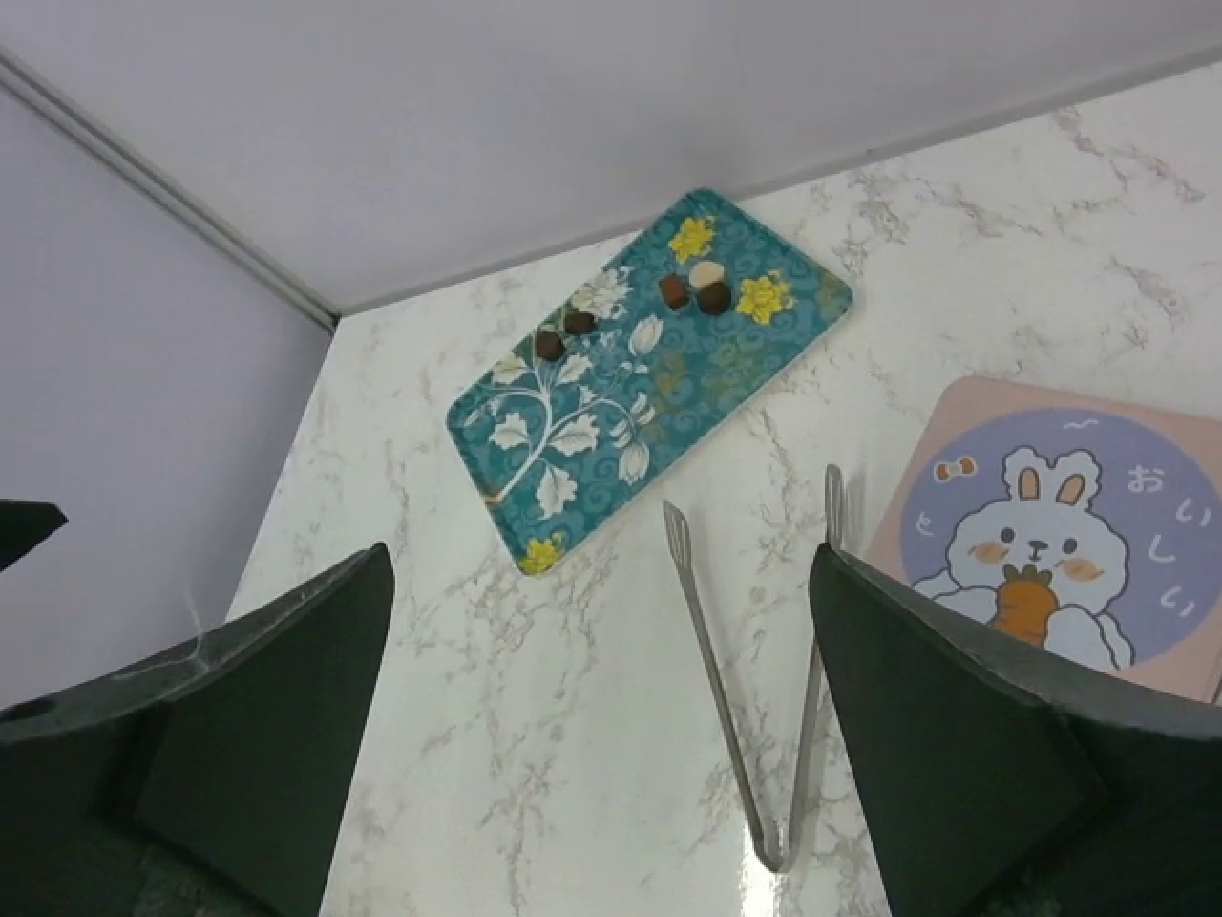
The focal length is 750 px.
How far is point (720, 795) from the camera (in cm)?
50.8
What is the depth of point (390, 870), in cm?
61.3
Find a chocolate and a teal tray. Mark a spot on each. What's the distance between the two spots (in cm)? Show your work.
Chocolate: pixel (673, 287), depth ~ 72.8 cm
Teal tray: pixel (562, 440), depth ~ 73.2 cm
Gap across the image ~ 18.4 cm
Depth gap = 73.2 - 72.8 = 0.4 cm
Straight-line distance = sqrt(gap across the image**2 + depth gap**2) = sqrt(18.4**2 + 0.4**2) = 18.4 cm
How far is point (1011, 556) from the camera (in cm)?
42.7
